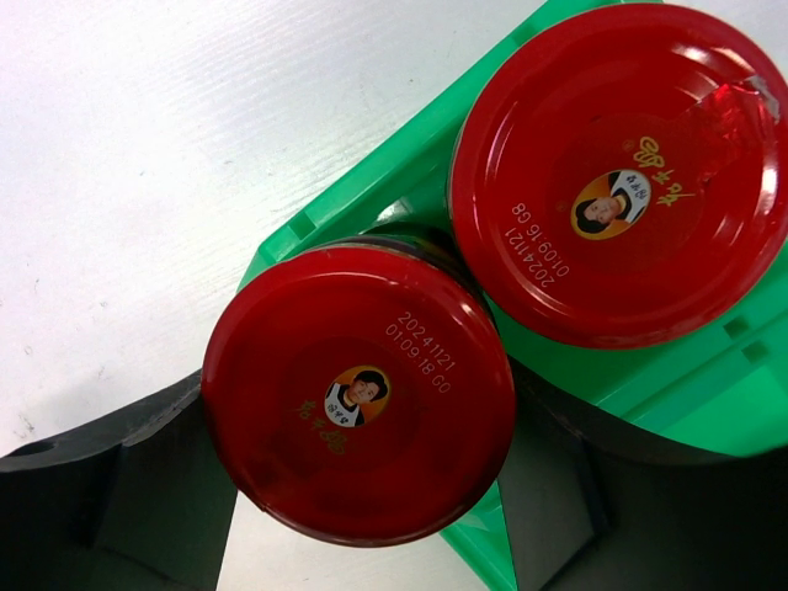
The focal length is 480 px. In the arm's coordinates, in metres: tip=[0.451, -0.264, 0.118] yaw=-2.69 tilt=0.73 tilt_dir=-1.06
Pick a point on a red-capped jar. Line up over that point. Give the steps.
Red-capped jar: at (357, 406)
Where the gripper would land: (371, 357)
Gap right in the picture ≈ 0.001 m
Gap up in the picture ≈ 0.002 m
Picture right, in the arm's axes = (cos(yaw), sin(yaw)) = (cos(-2.69), sin(-2.69)) = (-0.900, -0.436)
Picture up, in the arm's axes = (-sin(yaw), cos(yaw)) = (0.436, -0.900)
Move = gap right × picture right + gap up × picture up = 0.001 × (-0.900, -0.436) + 0.002 × (0.436, -0.900) = (0.000, -0.002) m
Target = tip + move = (0.451, -0.264) + (0.000, -0.002) = (0.451, -0.266) m
Distance to move = √(0.000² + (-0.002)²) = 0.002 m
Lined up to begin with (within 0.02 m)? 0.002 < 0.02, so yes
